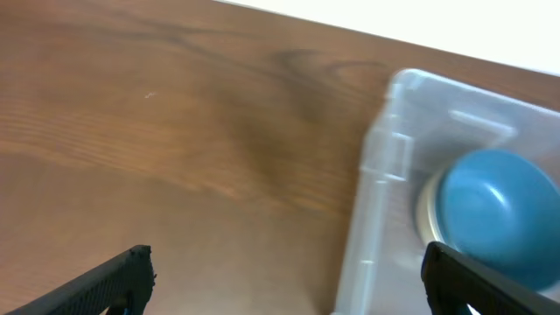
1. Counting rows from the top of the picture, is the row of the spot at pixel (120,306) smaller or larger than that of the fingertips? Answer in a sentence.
The row number is larger for the spot at pixel (120,306).
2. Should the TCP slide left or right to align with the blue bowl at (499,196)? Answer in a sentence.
Relative to the end effector, the blue bowl at (499,196) falls on the right.
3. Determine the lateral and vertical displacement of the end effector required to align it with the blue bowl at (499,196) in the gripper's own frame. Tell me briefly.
Move 30.3 cm right and 14.8 cm down.
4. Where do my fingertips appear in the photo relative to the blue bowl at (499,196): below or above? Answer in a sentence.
In the photo, the fingertips are below the blue bowl at (499,196).
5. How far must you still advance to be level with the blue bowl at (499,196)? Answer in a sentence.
The approach depth from the fingertips to the blue bowl at (499,196) is about 25.8 cm.
